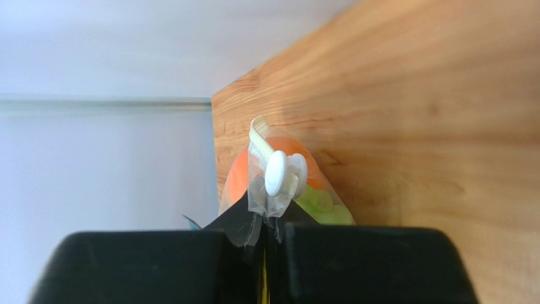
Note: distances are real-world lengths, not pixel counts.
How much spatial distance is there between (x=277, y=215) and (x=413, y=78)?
0.15 m

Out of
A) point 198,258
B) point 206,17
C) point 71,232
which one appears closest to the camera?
point 198,258

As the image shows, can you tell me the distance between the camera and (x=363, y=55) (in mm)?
223

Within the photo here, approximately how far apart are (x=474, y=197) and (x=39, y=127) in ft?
2.41

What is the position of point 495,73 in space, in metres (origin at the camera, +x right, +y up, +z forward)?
(0.121, 0.041, 0.143)

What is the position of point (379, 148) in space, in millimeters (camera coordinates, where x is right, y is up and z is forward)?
(91, 2, 216)

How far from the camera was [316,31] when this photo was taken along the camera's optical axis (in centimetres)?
27.7

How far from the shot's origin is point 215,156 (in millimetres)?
673

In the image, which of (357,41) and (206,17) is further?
(206,17)

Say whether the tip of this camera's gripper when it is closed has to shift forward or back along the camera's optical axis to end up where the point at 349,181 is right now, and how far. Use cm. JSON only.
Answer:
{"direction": "forward", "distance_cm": 10.0}

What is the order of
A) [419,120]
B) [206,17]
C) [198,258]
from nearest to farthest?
[198,258], [419,120], [206,17]

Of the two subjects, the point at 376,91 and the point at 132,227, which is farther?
the point at 132,227

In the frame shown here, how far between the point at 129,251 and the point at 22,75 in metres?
0.56

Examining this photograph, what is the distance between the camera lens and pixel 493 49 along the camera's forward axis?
14.3 cm

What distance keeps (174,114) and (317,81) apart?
499 millimetres

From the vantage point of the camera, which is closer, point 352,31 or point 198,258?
point 198,258

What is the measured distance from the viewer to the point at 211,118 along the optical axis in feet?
2.40

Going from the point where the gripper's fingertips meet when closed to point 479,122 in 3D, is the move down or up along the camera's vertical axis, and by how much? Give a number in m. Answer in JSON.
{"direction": "up", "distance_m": 0.033}

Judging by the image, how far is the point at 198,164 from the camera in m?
0.72

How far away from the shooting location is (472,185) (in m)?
0.16

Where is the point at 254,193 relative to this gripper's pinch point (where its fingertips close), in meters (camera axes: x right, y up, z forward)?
(-0.004, -0.001, -0.035)

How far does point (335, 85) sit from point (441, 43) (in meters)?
0.10

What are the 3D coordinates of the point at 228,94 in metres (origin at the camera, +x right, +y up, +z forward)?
(-0.077, 0.114, 0.549)

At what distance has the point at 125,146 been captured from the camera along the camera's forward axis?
64.6cm

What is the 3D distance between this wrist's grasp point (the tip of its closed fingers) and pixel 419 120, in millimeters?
116

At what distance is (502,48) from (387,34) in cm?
7.8

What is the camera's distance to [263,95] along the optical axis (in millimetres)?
404
